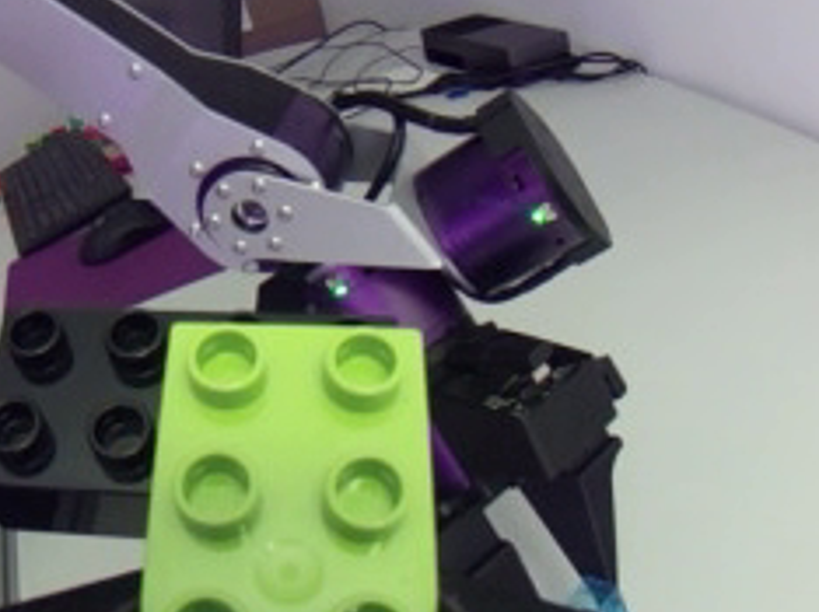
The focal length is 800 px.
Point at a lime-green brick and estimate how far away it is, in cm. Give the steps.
Position in the image: (288, 533)
Opposite edges: (141, 594), (435, 594)
Size in the image = 435 - 141 = 294 px
Actual size ≈ 3.4 cm
Distance from the camera = focal length · actual size / size in the image = 800 · 3.4 / 294 = 9.3 cm
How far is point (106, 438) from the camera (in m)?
0.114
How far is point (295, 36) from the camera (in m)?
2.137
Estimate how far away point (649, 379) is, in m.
0.503
